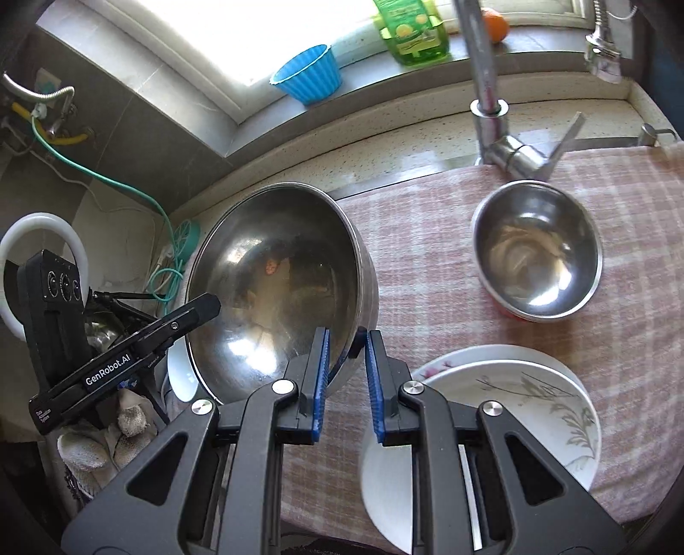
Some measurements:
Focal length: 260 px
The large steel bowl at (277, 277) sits 17.7 centimeters from the camera.
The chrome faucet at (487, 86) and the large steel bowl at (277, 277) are 23.3 centimeters apart.
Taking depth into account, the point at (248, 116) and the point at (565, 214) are 57.8 centimeters apart.
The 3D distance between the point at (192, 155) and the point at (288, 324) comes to 46.1 centimeters.
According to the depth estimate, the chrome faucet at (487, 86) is 15.7 centimeters from the camera.
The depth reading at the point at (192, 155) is 43.1 centimeters.
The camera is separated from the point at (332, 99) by 33.8 centimeters.
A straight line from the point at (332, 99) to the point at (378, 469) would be 46.2 centimeters long.
